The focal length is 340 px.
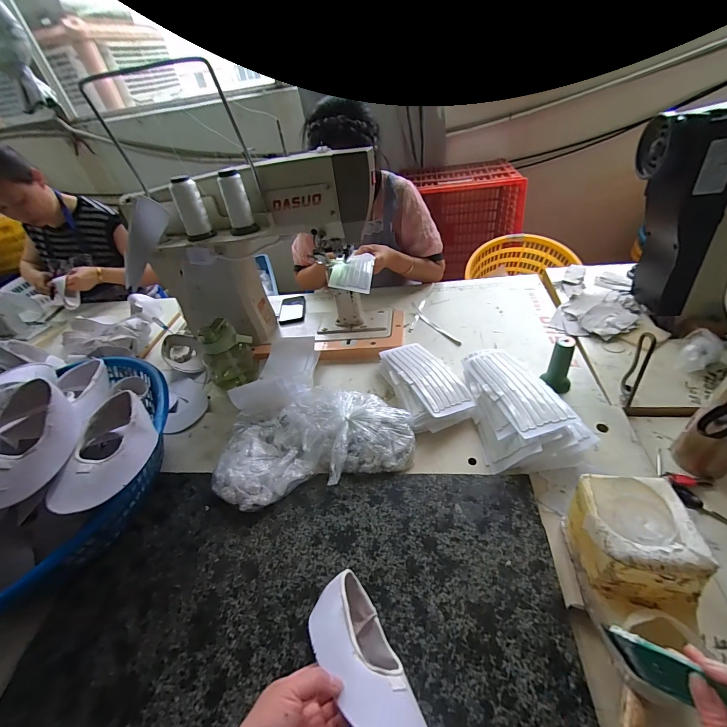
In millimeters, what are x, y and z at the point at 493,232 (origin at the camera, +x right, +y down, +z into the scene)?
(756, -762, 1999)

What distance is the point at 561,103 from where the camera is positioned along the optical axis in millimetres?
1566

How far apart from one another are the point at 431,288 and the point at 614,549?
2.662 feet

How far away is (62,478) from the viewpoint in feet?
1.614

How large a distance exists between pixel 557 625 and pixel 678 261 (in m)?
0.746

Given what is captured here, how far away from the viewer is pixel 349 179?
70.0 cm

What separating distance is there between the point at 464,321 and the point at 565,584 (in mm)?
629

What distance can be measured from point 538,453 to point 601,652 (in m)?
0.248

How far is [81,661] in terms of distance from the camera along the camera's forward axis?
465 millimetres

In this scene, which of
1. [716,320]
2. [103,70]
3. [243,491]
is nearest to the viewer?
[243,491]

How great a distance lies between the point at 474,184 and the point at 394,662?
166.3 cm

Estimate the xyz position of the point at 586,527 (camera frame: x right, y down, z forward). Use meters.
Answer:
(0.285, 0.210, 0.440)

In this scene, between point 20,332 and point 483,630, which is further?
point 20,332

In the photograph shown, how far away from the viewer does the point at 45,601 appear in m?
0.508

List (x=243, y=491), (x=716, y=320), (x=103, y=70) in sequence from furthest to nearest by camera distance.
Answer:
(x=103, y=70)
(x=716, y=320)
(x=243, y=491)

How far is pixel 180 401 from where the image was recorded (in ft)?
2.765

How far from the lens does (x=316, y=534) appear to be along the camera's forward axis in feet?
1.831

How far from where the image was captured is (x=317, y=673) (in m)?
0.341

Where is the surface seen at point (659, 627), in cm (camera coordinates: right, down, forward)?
(32.0, 28.5, 37.2)

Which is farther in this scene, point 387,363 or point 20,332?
point 20,332

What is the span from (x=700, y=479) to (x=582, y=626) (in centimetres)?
34.1

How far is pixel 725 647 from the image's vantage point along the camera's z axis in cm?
40.9

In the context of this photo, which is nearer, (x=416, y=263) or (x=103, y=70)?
(x=416, y=263)
